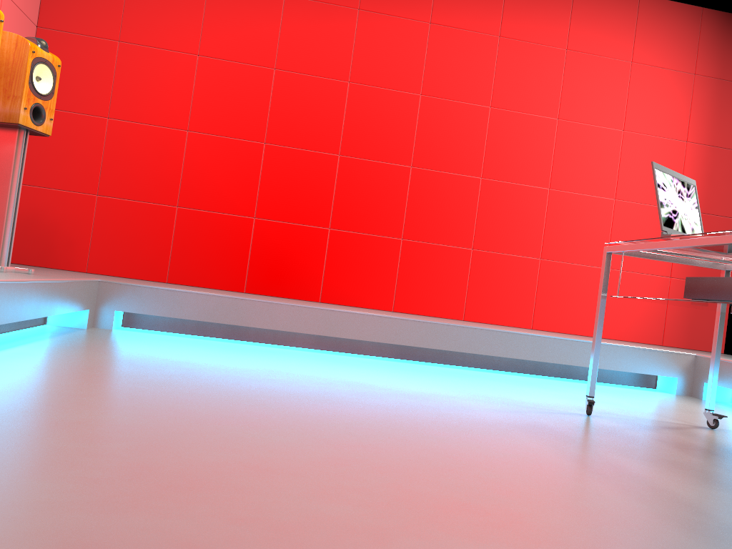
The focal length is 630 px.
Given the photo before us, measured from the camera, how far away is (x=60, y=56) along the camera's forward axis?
13.2ft

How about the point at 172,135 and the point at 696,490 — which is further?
the point at 172,135

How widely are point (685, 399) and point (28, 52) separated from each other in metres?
3.72

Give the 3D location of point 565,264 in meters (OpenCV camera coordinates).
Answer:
(1.41, -0.07, 4.49)

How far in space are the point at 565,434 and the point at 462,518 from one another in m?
1.04

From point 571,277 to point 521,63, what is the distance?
1.54 meters

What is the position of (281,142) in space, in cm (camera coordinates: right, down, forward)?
(-56, -88, 421)

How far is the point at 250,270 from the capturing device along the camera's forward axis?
4177mm

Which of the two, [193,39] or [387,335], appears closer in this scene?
[387,335]

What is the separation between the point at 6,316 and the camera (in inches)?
86.3

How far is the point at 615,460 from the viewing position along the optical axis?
176 centimetres

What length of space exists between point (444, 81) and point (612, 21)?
1334 mm

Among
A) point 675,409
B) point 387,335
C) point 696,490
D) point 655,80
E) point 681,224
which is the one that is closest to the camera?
point 696,490

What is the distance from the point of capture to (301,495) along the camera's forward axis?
3.73 feet

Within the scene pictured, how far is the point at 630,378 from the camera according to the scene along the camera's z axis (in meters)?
3.91

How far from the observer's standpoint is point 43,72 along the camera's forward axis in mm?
2850

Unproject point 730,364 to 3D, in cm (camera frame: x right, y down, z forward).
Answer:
(199, 49, 346)

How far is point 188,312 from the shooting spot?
3345mm

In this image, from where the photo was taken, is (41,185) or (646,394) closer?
(646,394)

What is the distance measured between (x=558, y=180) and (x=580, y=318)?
99cm

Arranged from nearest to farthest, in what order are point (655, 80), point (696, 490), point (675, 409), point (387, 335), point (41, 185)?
point (696, 490)
point (675, 409)
point (387, 335)
point (41, 185)
point (655, 80)

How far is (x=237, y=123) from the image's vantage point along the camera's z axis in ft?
13.7

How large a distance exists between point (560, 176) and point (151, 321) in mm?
2903
